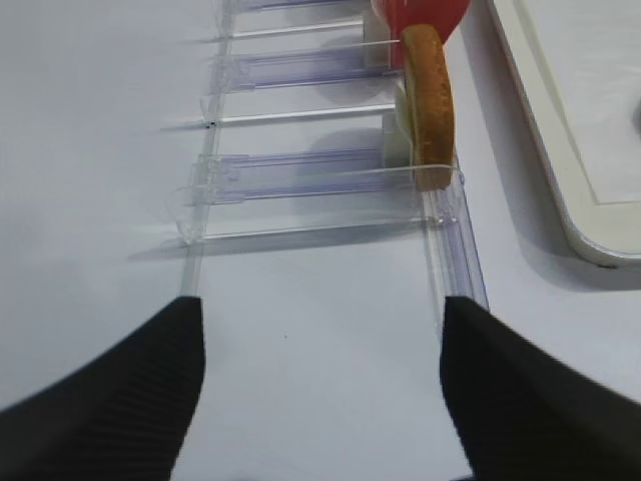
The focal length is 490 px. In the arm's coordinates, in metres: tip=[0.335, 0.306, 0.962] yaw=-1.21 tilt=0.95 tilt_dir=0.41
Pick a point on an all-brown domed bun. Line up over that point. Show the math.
All-brown domed bun: at (431, 100)
Spot straight below the gripper: (345, 439)
Gap right in the picture ≈ 0.054 m
Gap up in the picture ≈ 0.149 m
Picture right, in the arm's axes = (cos(yaw), sin(yaw)) = (cos(-1.21), sin(-1.21)) = (0.353, -0.936)
Picture up, in the arm's axes = (-sin(yaw), cos(yaw)) = (0.936, 0.353)
Move = gap right · picture right + gap up · picture up = 0.054 · (0.353, -0.936) + 0.149 · (0.936, 0.353) = (0.159, 0.002) m
Target = tip + move = (0.335, 0.306) + (0.159, 0.002) = (0.494, 0.308) m
Length of the move = √(0.159² + 0.002²) = 0.159 m
Lined up to begin with (within 0.02 m)? 0.159 ≥ 0.02, so no
